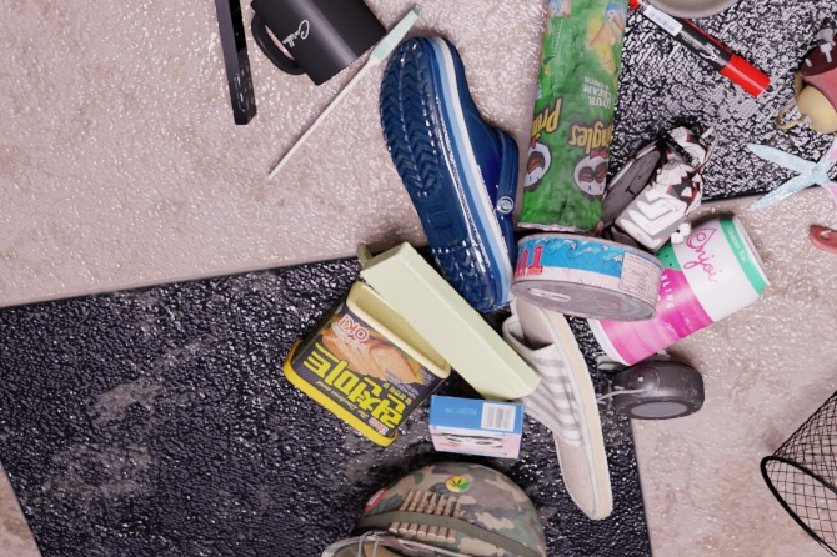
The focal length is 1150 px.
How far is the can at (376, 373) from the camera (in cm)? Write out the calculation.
Opposite edges: (318, 323), (415, 408)
True size parallel to the image plane ≈ 12.6 cm
Size in the image = √((415 − 318)² + (408 − 323)²) = 129 px
Depth = focal length × true size / size in the image = 1150 × 12.6 / 129 = 112.3 cm
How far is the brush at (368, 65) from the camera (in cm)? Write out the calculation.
Opposite edges: (421, 10), (269, 172)
True size parallel to the image plane ≈ 20.1 cm
Size in the image = √((421 − 269)² + (172 − 10)²) = 222 px
Depth = focal length × true size / size in the image = 1150 × 20.1 / 222 = 104.1 cm
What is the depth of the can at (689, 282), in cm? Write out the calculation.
Opposite edges: (592, 334), (755, 248)
True size parallel to the image plane ≈ 17.4 cm
Size in the image = √((755 − 592)² + (334 − 248)²) = 184 px
Depth = focal length × true size / size in the image = 1150 × 17.4 / 184 = 108.8 cm
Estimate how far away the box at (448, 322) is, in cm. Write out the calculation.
Opposite edges: (365, 245), (518, 398)
True size parallel to the image plane ≈ 20.4 cm
Size in the image = √((518 − 365)² + (398 − 245)²) = 216 px
Depth = focal length × true size / size in the image = 1150 × 20.4 / 216 = 108.6 cm
